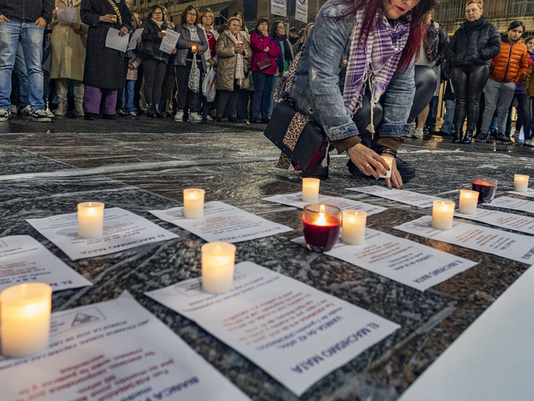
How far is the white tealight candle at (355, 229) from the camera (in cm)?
136.3
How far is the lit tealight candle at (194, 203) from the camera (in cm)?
156.5
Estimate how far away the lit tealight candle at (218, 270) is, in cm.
96.5
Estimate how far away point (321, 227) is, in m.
1.310
